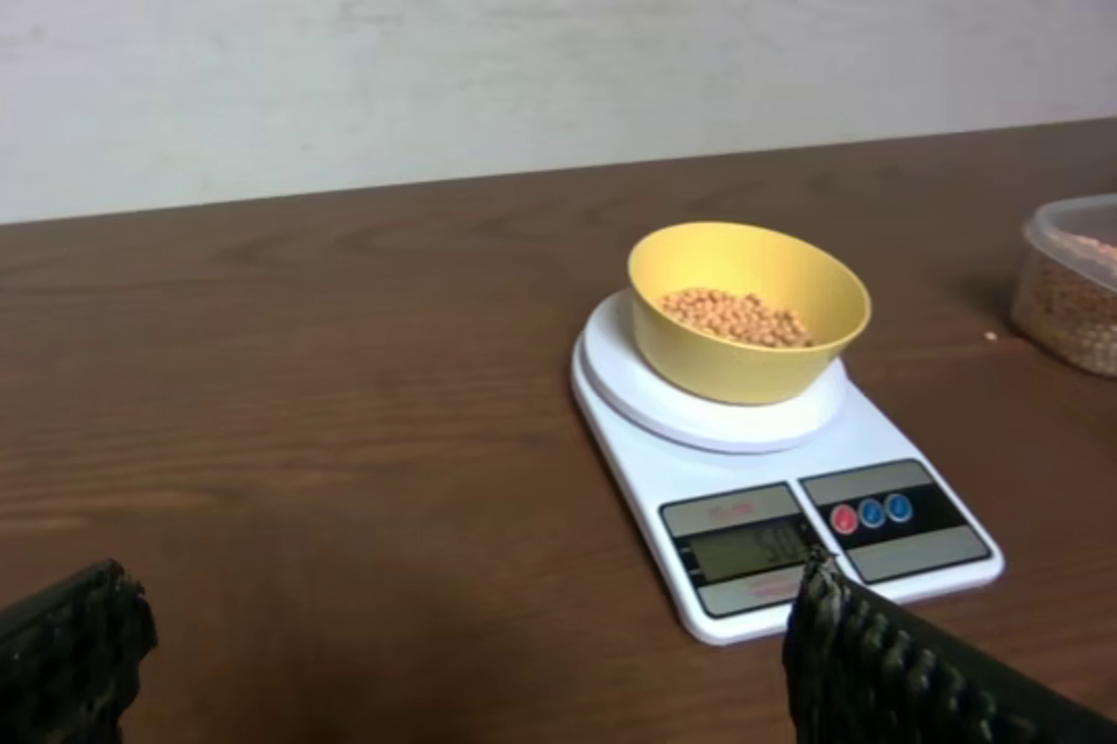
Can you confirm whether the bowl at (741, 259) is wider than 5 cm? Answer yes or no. yes
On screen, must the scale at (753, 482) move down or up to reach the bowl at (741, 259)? up
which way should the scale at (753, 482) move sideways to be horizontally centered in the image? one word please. left
